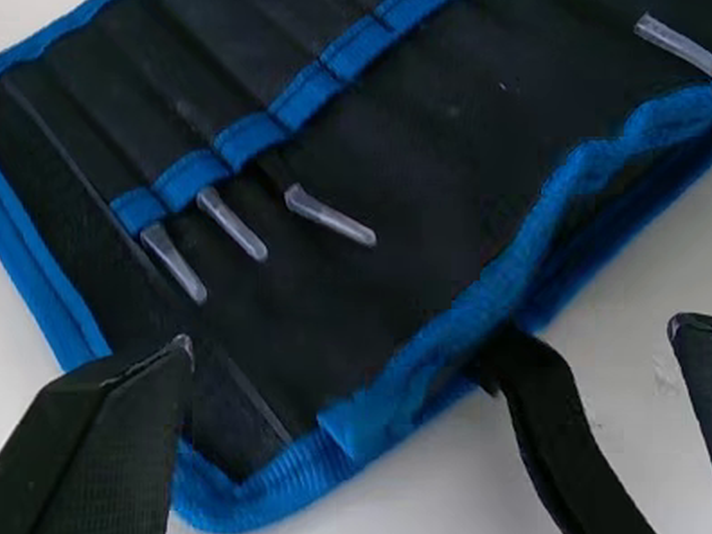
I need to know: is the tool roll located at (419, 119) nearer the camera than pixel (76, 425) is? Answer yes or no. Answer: no
